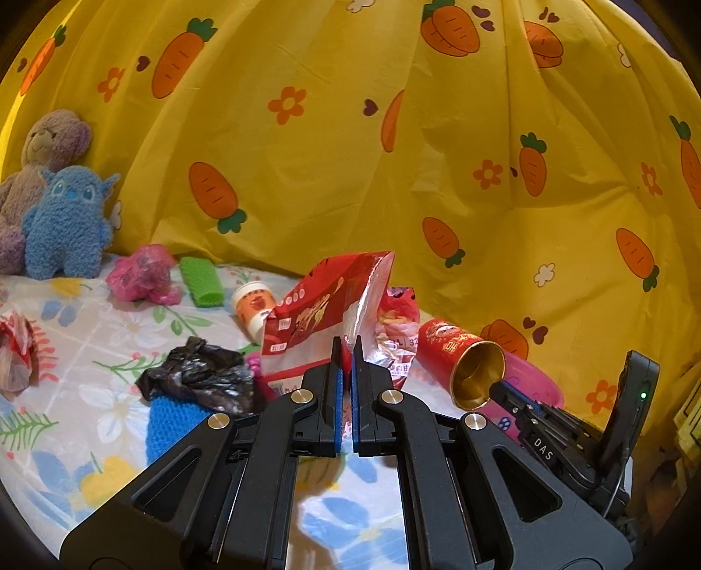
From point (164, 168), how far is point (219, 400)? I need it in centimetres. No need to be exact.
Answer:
36
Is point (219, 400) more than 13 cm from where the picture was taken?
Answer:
yes
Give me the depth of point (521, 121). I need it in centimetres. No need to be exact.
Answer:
46
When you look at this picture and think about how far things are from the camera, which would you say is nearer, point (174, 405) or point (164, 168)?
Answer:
point (174, 405)
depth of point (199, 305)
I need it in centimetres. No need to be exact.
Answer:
39
